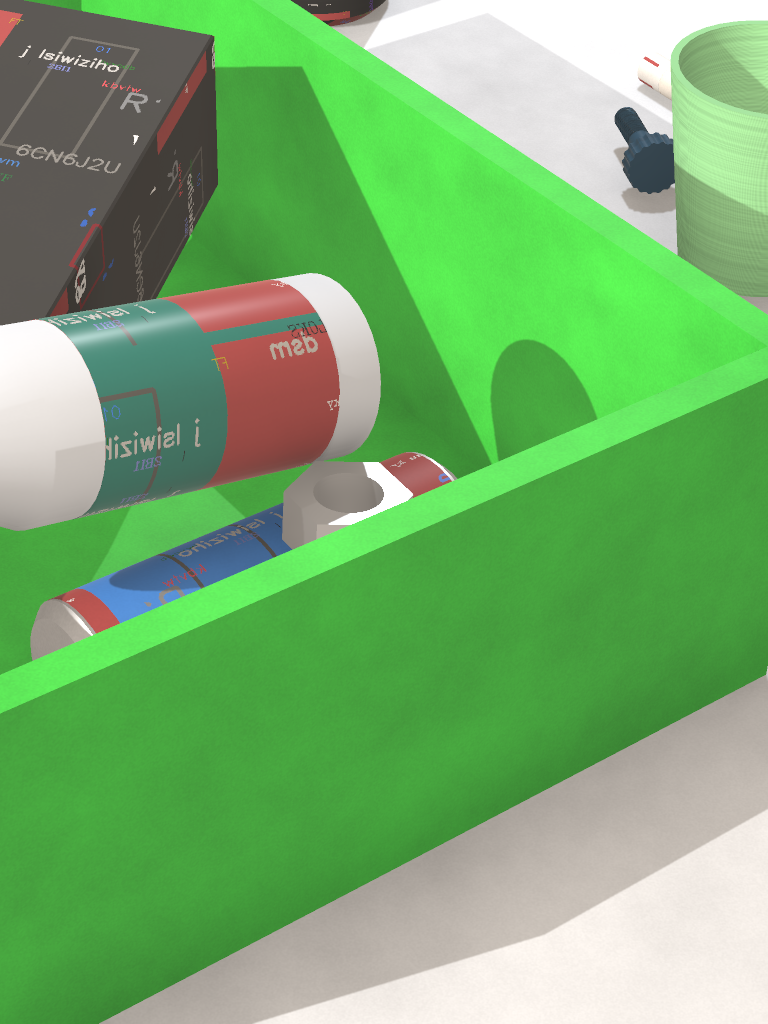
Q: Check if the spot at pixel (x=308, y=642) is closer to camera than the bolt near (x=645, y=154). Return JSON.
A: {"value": true}
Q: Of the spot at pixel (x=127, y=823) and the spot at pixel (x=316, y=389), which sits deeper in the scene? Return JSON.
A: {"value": "spot at pixel (x=316, y=389)"}
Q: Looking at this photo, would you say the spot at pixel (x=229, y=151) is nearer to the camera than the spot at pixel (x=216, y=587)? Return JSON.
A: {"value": false}
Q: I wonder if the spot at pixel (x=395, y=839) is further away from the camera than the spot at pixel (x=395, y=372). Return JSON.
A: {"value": false}
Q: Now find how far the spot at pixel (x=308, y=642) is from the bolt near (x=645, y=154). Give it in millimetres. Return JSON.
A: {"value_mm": 422}
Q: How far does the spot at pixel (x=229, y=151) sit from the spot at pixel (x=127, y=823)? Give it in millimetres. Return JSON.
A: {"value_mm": 357}
